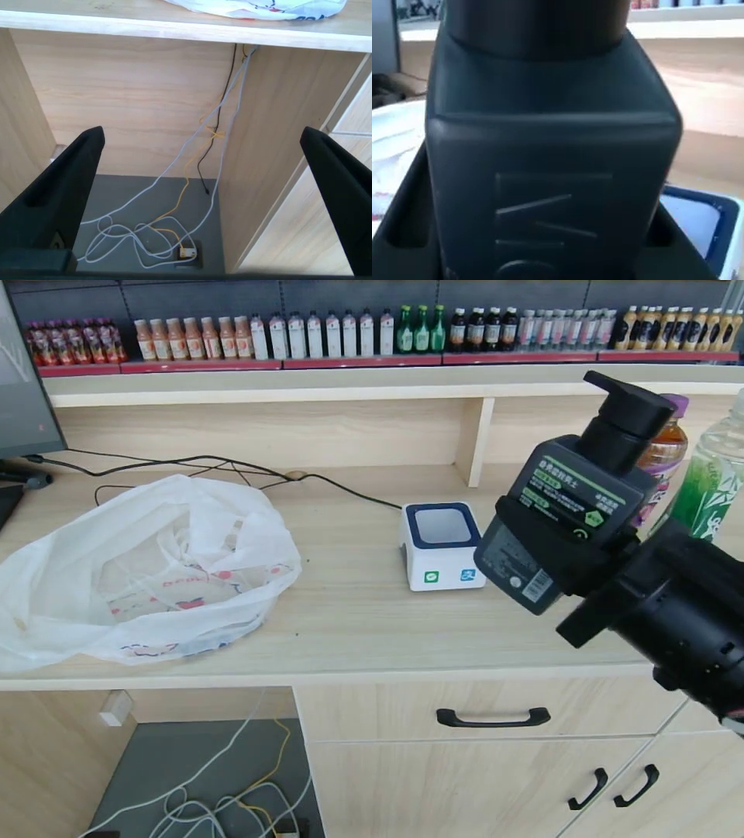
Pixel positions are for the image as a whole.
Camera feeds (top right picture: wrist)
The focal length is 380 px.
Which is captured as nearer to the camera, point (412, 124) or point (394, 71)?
point (412, 124)

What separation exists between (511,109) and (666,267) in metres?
0.049

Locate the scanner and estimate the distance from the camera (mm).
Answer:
(698, 223), 315 mm

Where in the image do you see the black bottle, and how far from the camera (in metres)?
(549,159), 0.056 metres

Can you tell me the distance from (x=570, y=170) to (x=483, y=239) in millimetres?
20

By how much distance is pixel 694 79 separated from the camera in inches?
23.48

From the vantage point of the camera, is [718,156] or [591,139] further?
[718,156]

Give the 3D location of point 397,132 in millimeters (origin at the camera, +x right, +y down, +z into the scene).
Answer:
(-250, -12, 572)

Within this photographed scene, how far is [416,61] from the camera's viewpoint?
869 millimetres

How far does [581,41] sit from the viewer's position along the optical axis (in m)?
0.064

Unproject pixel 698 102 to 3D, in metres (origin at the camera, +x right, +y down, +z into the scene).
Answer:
(0.201, -0.053, 0.605)

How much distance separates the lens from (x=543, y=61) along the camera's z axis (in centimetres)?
6.4

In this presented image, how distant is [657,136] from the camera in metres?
0.057

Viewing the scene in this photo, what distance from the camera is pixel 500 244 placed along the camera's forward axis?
0.214ft

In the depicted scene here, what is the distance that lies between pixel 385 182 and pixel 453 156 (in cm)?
52.7

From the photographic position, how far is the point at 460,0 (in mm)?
62

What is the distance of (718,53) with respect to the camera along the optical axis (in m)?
0.566

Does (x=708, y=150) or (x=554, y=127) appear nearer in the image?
(x=554, y=127)

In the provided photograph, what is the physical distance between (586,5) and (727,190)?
461mm
